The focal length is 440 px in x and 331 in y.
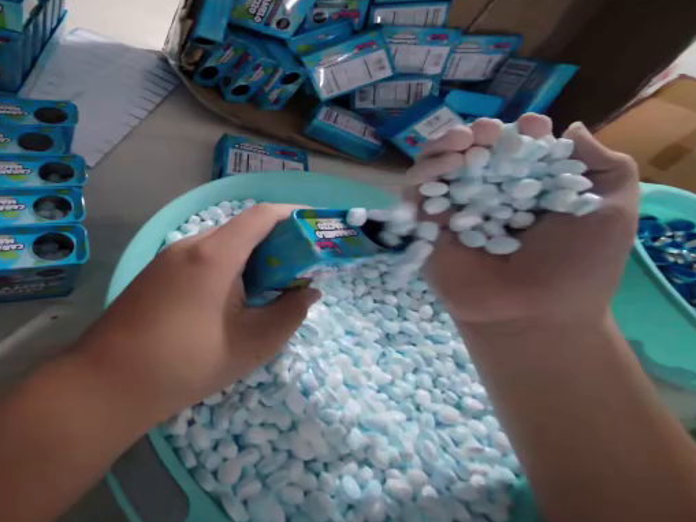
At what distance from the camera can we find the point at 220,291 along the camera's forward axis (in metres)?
0.186

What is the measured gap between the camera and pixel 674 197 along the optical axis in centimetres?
68.9

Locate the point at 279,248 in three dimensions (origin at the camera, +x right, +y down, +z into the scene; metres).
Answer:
(-0.031, -0.006, 0.207)

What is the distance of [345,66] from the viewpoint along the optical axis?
47.9 cm

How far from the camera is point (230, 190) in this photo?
301 millimetres

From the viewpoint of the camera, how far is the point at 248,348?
195 mm

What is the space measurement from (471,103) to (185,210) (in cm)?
44.7

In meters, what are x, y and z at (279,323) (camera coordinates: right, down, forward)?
(-0.032, 0.039, 0.216)

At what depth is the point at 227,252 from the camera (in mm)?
192

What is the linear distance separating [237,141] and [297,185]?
146 mm

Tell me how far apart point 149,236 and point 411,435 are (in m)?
0.218

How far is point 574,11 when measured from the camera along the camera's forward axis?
0.575 metres

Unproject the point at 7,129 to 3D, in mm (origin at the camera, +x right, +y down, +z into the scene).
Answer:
(-227, -112, 231)

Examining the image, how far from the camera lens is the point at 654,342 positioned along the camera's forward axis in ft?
1.903

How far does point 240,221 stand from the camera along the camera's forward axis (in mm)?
203
